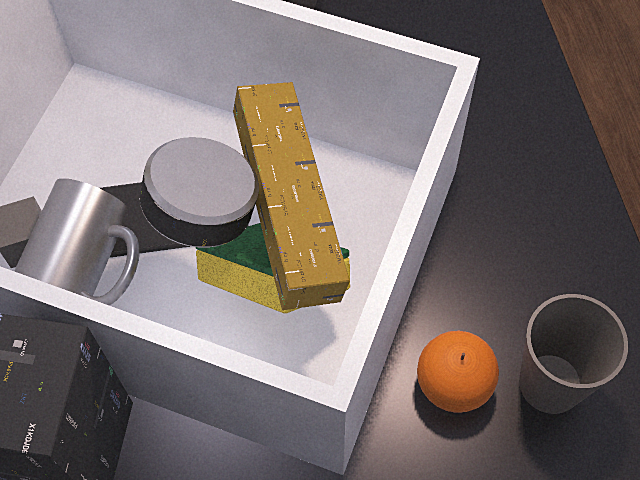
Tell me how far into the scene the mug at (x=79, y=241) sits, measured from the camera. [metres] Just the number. 0.795
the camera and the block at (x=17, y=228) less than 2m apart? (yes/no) yes
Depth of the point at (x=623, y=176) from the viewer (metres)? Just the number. 1.960
